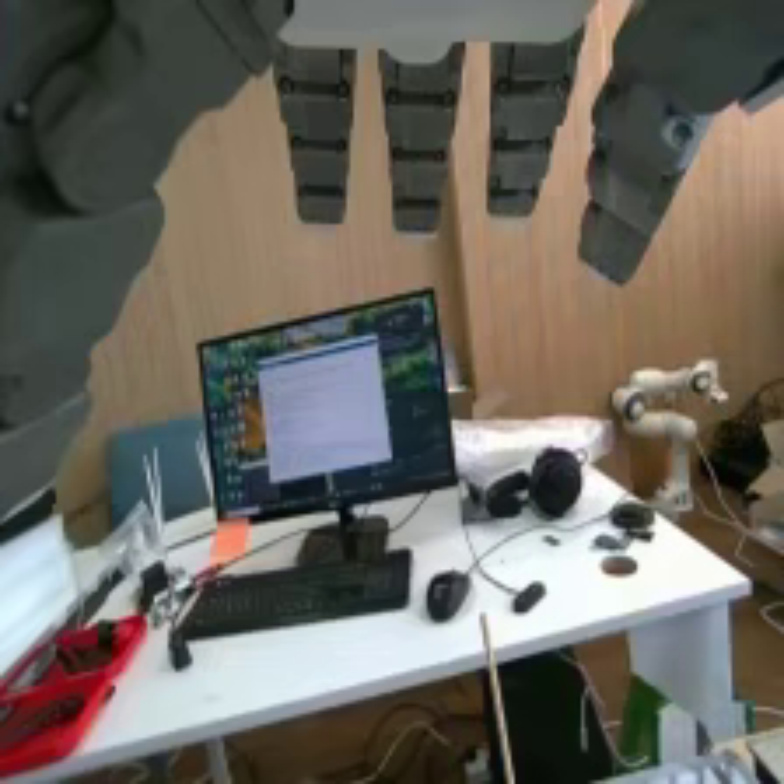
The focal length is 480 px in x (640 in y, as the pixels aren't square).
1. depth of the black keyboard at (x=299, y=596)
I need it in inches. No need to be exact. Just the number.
36
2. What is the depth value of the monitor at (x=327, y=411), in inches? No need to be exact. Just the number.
42
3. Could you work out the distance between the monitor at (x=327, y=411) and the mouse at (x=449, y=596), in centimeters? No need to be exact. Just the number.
42
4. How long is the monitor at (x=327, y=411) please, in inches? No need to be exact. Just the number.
21
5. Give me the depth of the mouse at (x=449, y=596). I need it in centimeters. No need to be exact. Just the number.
79
